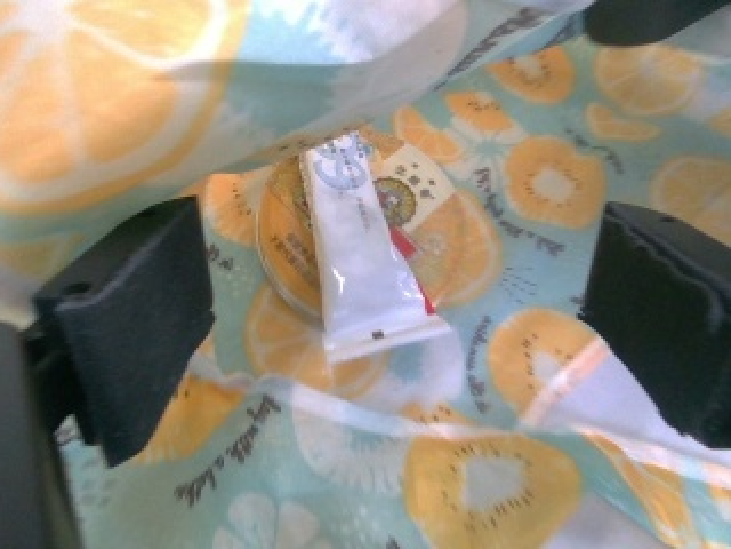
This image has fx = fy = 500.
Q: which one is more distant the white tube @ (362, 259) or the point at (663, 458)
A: the point at (663, 458)
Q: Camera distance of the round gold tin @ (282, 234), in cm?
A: 15.7 centimeters
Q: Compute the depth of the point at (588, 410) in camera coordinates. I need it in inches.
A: 7.1 inches
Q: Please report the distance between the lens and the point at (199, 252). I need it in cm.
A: 9.5 centimeters
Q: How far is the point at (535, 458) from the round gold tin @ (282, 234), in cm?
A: 10.2 centimeters
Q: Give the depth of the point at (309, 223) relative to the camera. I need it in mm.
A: 160 millimeters
